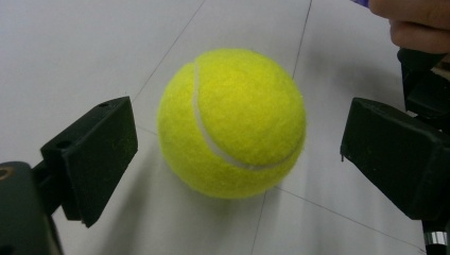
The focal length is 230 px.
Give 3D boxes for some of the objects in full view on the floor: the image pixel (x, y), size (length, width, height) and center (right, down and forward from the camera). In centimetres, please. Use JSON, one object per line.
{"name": "yellow tennis ball", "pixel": [231, 122], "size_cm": [5.5, 4.6, 6.5], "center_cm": [-0.2, 0.6, 10.3]}

